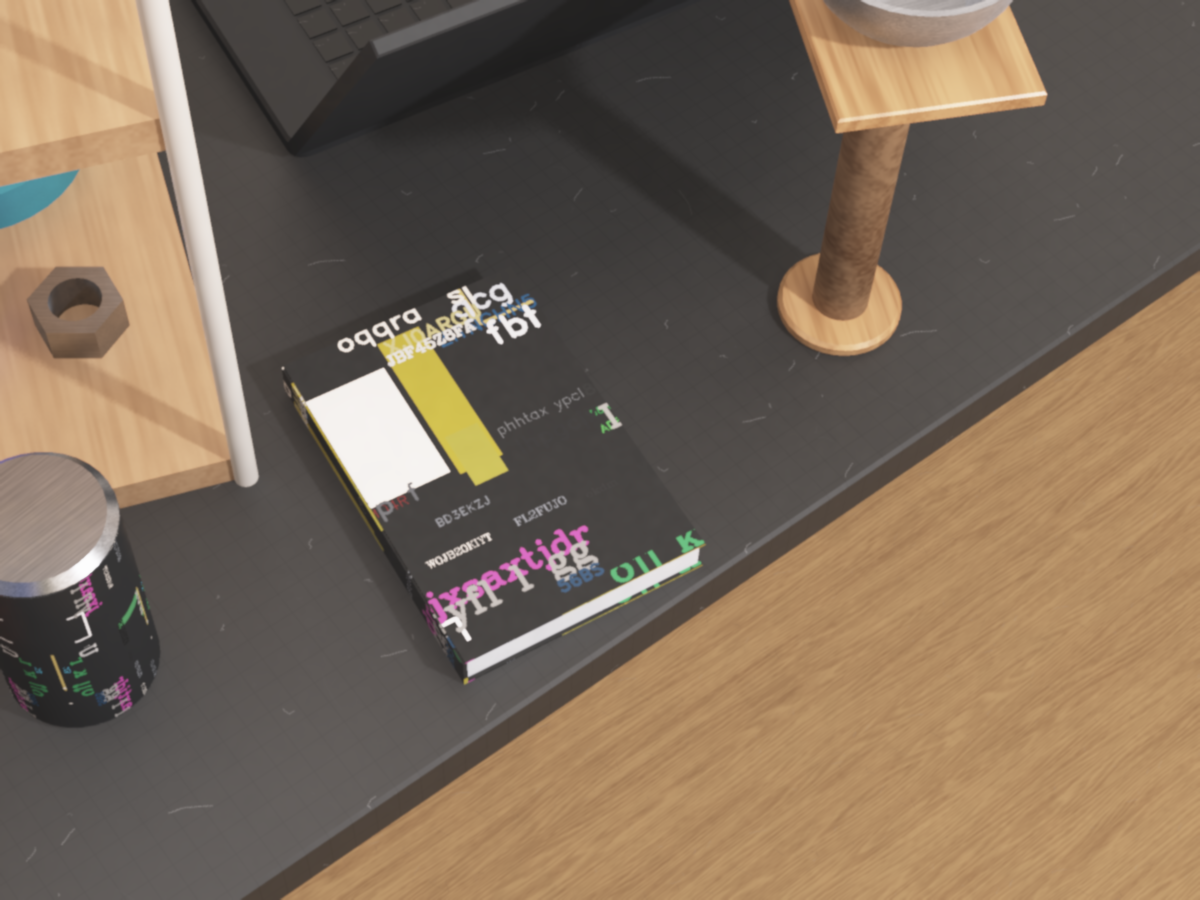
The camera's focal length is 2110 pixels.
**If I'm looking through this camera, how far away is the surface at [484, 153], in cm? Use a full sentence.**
The range from the camera to the surface at [484, 153] is 108.6 centimeters.

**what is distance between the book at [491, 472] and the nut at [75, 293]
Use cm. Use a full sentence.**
The actual distance between the book at [491, 472] and the nut at [75, 293] is close to 21.8 centimeters.

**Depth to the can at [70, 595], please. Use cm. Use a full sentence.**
The distance between the lens and the can at [70, 595] is 81.1 centimeters.

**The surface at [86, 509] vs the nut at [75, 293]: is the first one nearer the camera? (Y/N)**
Y

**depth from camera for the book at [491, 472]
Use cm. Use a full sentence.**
The distance between the lens and the book at [491, 472] is 95.7 centimeters.

